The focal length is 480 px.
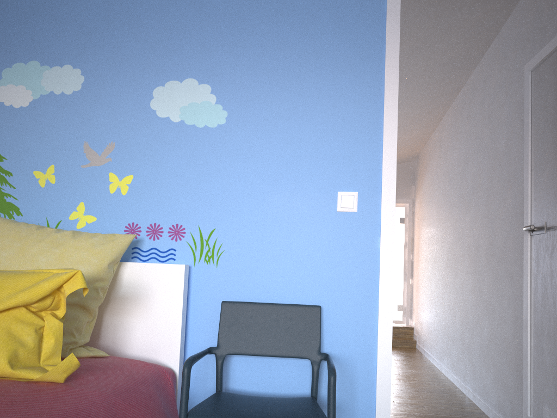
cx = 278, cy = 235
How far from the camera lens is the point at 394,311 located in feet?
27.0

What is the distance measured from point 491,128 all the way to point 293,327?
3.06 metres

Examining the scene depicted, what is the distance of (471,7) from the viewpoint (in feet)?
11.3

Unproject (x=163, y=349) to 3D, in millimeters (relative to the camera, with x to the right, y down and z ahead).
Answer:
(-450, 446, 1892)

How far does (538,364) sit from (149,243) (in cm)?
210

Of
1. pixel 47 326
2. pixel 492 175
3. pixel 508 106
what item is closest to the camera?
pixel 47 326

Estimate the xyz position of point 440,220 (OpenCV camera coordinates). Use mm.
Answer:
(2028, -192, 6016)

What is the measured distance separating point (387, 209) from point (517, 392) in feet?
7.14

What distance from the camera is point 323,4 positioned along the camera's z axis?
6.60 feet

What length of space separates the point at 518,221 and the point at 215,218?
7.79 ft

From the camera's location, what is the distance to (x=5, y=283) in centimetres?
141

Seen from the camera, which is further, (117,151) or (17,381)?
(117,151)

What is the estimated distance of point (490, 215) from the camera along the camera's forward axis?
400 cm

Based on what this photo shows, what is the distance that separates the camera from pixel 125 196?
6.74 feet

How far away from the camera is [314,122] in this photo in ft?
6.48

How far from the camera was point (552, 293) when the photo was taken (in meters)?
2.45

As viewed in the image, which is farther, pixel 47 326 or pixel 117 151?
pixel 117 151

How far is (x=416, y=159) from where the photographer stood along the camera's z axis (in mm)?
8158

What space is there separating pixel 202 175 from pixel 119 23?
0.79 meters

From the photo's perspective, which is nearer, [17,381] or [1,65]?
[17,381]

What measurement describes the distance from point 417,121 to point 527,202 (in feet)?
11.5

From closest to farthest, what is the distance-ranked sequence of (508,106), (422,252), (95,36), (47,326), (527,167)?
(47,326)
(95,36)
(527,167)
(508,106)
(422,252)

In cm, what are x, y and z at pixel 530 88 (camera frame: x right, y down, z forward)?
(145, -85, 278)
